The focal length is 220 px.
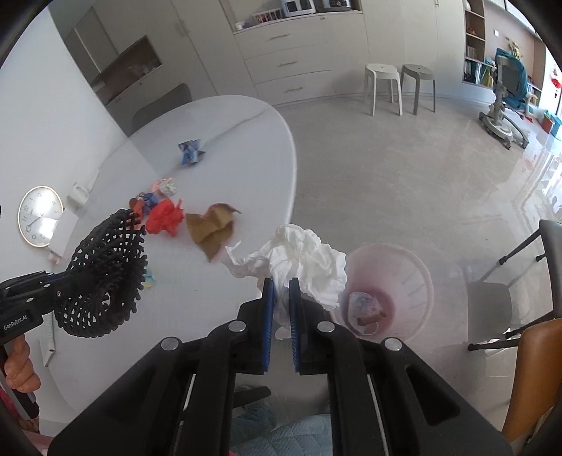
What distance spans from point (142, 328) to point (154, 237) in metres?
0.183

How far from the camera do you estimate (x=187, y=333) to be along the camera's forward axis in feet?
0.872

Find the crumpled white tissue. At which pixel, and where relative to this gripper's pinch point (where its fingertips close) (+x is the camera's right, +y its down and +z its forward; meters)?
[302,260], offset (0.013, -0.019, 0.004)

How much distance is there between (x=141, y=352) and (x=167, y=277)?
143 mm

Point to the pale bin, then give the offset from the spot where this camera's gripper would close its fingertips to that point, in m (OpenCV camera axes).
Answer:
(418, 277), offset (0.333, 0.075, 0.308)

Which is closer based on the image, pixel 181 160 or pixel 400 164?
pixel 181 160

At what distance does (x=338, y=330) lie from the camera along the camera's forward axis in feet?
0.245

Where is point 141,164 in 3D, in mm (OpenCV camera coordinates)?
(-473, -229, 607)

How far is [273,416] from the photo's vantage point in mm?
697

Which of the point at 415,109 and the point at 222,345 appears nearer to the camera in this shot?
the point at 222,345

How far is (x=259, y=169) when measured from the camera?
400mm

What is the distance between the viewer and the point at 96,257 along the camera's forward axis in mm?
126

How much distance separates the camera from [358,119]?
159.2cm

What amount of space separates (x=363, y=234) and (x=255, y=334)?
1083mm

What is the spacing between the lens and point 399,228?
1.020 meters

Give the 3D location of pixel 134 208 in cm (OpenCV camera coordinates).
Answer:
(-34.9, -5.5, 43.3)

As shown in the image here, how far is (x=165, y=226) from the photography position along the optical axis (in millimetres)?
344

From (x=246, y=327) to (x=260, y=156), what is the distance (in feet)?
1.298

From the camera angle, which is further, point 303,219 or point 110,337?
point 303,219
